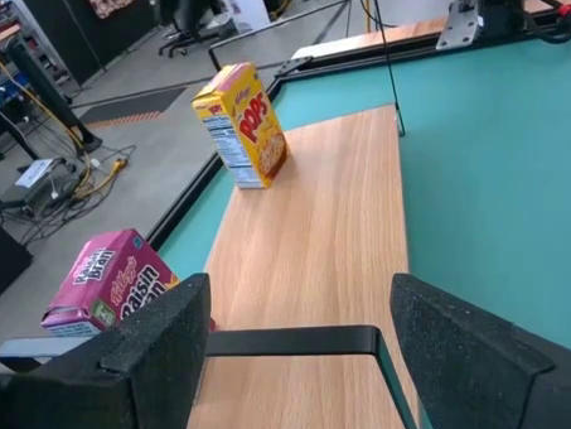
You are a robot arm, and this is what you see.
distance camera the pink Raisin Bran box @ (x=110, y=285)
In millimeters, please. Leave out the unit.
243
Give an estimate of the distance between the spot at (x=165, y=391) and the pink Raisin Bran box @ (x=110, y=285). In millimeters, please. Leave out the unit.
193
From the spot at (x=51, y=105), how far is the spot at (x=458, y=86) in millimeters? Leave out the unit.
3567
